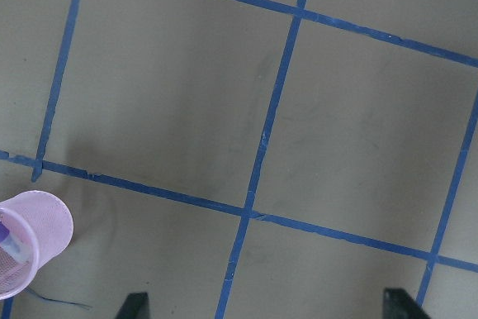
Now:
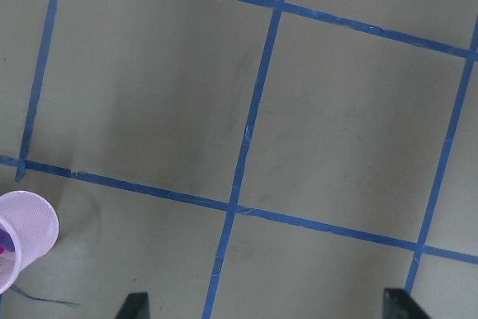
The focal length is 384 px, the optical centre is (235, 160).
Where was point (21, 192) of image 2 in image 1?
[37, 192]
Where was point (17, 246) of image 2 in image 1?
[36, 246]
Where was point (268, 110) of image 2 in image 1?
[285, 116]
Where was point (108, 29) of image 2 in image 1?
[129, 32]
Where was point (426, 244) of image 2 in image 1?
[439, 254]
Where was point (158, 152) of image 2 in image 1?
[175, 155]
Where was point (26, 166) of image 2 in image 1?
[43, 166]
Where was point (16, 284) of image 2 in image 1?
[30, 284]
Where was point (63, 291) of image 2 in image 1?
[75, 292]
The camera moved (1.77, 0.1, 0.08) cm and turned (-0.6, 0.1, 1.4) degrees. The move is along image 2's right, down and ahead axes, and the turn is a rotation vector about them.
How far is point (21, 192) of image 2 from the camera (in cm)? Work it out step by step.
Match in image 1: (37, 192)
Lens distortion: small
Corrected for the turn = (37, 192) rotated by (0.6, -0.1, -1.4) degrees = (37, 193)
Shift in x = 37 − 21 = 16 px
Pixels from centre = 37 − 235 = -198 px
Depth = (focal length × move right − pixels from centre × move ahead) / shift = (384 × 1.77 − (-198) × 0.08) / 16 = (679.68 − (-15.84)) / 16 = 695.52 / 16 = 43.5 cm
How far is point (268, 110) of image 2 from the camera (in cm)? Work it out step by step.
Match in image 1: (285, 116)
Lens distortion: small
Corrected for the turn = (285, 116) rotated by (0.6, -0.1, -1.4) degrees = (283, 111)
Shift in x = 283 − 268 = 15 px
Pixels from centre = 283 − 235 = 48 px
Depth = (focal length × move right − pixels from centre × move ahead) / shift = (384 × 1.77 − 48 × 0.08) / 15 = (679.68 − 3.84) / 15 = 675.84 / 15 = 45.1 cm
